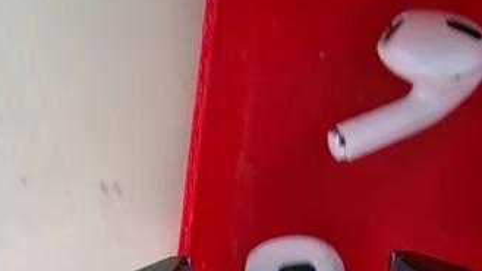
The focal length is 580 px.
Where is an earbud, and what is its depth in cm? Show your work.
Position in the image: (437, 50)
Endpoints: (383, 146), (455, 15)
Span in pixels = √((455 - 383)² + (146 - 15)²) = 149 px
True span ≈ 2.7 cm
Depth = focal length · true span / span in pixels = 580 · 2.7 / 149 = 10.5 cm
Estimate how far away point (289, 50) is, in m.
0.12
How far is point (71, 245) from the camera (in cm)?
12.5
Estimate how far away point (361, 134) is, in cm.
11.3
